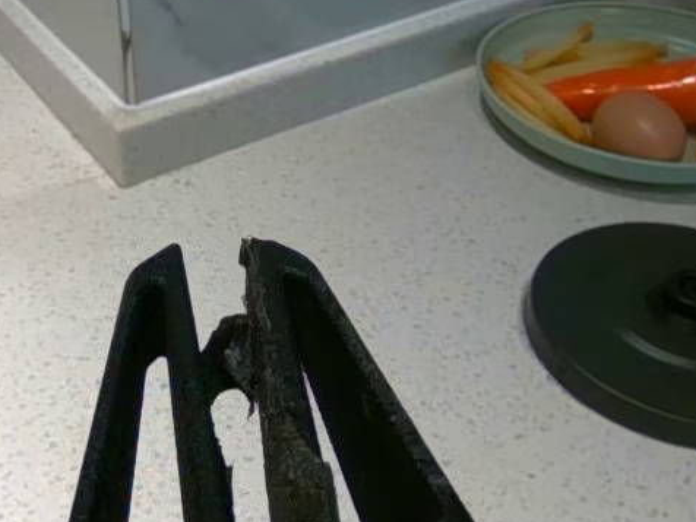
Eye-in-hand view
Input: How far is the round black base disc seen at column 687, row 331 from me, looking through this camera?
Output: 0.465 m
Input: Let me check the distance from the round black base disc seen at column 687, row 331 to the green plate seen at column 508, row 47.
Output: 0.269 m
Input: How far does the camera sit from the green plate seen at column 508, row 47?
Output: 0.664 m
